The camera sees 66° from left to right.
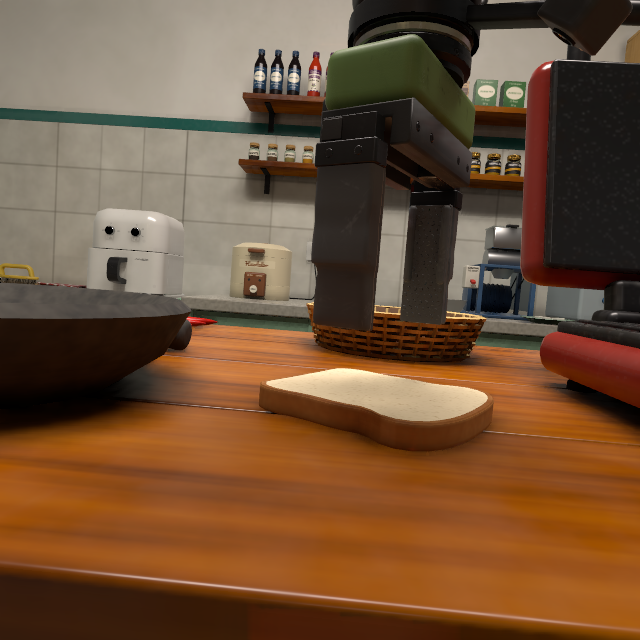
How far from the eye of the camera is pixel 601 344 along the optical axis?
0.335 metres

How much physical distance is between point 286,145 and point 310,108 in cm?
19.7

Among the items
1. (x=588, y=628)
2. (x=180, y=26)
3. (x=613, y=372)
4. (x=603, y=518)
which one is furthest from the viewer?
(x=180, y=26)

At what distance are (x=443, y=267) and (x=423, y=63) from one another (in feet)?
0.402

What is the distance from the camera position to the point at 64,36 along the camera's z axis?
2.222 meters

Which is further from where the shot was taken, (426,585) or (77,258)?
(77,258)

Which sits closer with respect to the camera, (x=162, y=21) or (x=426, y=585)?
(x=426, y=585)

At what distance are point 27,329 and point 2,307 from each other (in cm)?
1.2

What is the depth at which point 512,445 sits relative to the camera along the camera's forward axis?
0.238 meters

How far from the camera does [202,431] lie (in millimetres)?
223

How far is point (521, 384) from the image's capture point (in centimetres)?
41.4

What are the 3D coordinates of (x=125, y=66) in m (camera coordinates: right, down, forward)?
(-0.877, -1.143, 2.216)

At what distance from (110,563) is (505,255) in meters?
1.840

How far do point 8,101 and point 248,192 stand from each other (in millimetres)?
1189

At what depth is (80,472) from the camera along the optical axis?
6.64 inches

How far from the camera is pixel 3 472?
0.539 feet

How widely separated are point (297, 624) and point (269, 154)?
6.901 ft

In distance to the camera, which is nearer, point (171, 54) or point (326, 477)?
point (326, 477)

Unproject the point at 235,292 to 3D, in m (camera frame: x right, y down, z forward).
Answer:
(-0.321, -0.104, 1.864)

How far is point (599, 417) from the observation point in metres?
0.311

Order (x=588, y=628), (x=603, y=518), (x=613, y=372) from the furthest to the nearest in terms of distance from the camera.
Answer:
(x=613, y=372)
(x=603, y=518)
(x=588, y=628)

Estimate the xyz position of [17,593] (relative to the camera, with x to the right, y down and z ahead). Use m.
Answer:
(-0.070, 0.063, 0.114)

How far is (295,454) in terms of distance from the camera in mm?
202
